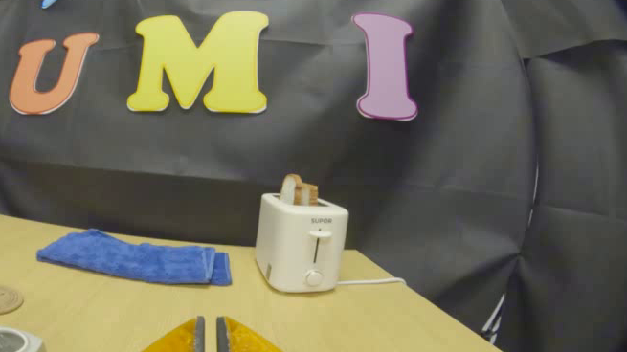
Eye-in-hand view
Question: How far apart, point to point, are the point at column 278, row 220 and the point at column 190, row 262 (mm)?
Answer: roughly 192 mm

Question: The point at column 188, row 130 or the point at column 190, row 262, farther from camera?
Answer: the point at column 188, row 130

Question: From this vantage point, how far off is the point at column 469, row 236 (mm)?
Answer: roughly 758 mm

